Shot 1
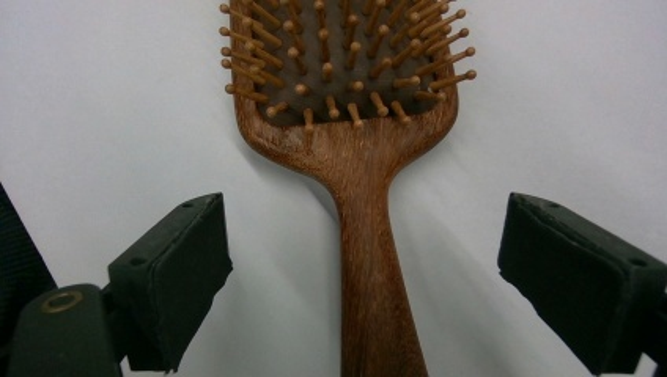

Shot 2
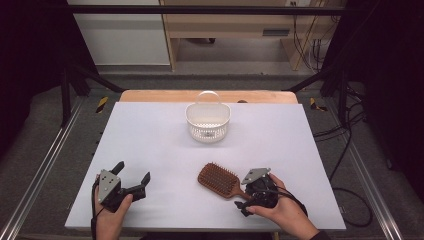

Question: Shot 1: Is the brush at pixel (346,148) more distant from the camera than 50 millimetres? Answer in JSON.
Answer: {"answer": true}

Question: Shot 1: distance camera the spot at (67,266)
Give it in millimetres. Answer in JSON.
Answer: {"answer_mm": 121}

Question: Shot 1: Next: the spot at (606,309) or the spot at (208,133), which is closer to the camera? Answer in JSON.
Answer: {"answer": "spot at (606,309)"}

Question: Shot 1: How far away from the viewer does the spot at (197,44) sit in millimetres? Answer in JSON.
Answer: {"answer_mm": 145}

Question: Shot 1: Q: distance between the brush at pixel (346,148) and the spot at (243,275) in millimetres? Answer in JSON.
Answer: {"answer_mm": 59}

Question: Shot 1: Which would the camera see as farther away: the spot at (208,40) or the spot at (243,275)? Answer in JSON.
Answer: {"answer": "spot at (208,40)"}

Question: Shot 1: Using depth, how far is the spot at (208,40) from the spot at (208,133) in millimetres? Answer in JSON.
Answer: {"answer_mm": 43}

